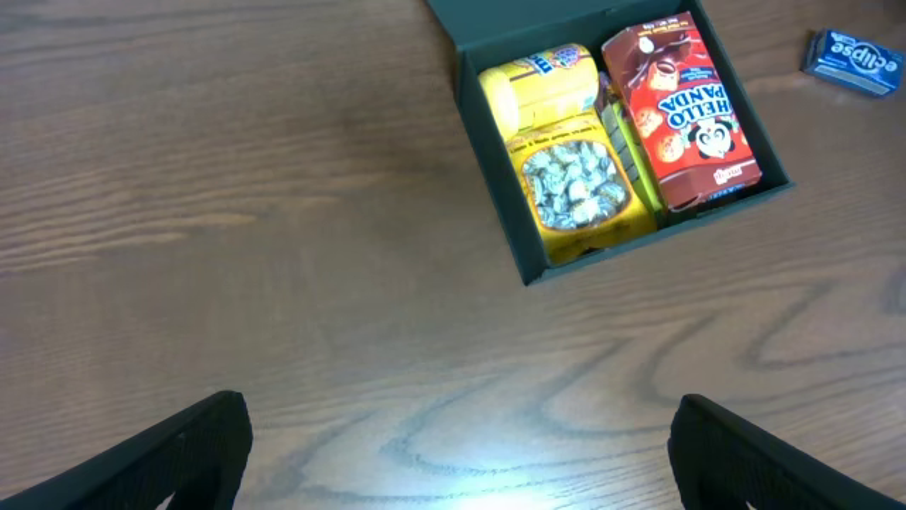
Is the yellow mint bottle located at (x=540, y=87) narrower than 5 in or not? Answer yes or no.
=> yes
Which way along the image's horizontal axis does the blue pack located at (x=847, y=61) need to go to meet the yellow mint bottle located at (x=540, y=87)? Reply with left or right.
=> left
